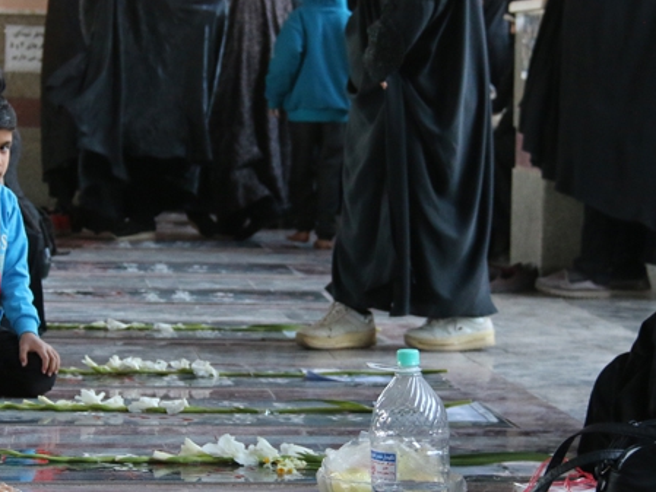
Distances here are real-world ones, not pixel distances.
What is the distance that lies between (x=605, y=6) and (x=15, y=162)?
274 cm

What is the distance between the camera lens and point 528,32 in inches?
299

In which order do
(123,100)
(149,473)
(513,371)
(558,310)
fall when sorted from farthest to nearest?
(123,100)
(558,310)
(513,371)
(149,473)

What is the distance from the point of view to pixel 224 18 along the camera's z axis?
8.98 m

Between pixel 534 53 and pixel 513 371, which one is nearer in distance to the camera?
pixel 513 371

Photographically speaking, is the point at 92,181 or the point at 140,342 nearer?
the point at 140,342

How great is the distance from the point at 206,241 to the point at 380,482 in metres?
6.69

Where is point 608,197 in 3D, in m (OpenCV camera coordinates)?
(1.22, -0.21, 6.74)

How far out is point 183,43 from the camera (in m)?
8.87

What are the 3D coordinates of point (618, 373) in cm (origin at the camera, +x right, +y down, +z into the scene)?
(64, 28, 340)

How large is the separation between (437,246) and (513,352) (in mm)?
479

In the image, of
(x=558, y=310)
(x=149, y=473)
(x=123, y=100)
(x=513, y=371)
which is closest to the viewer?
(x=149, y=473)

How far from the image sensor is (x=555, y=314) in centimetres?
634

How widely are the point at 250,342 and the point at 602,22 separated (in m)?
2.37

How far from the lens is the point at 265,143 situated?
362 inches

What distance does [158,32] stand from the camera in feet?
29.1

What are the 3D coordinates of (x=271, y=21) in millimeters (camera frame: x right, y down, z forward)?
(-352, -1381, 9356)

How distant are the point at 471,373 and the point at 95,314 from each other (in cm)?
176

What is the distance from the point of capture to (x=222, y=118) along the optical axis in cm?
921

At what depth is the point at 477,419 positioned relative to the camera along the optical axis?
4.15 m

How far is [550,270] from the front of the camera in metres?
7.31

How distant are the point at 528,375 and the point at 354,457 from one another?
195cm

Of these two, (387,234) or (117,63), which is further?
(117,63)
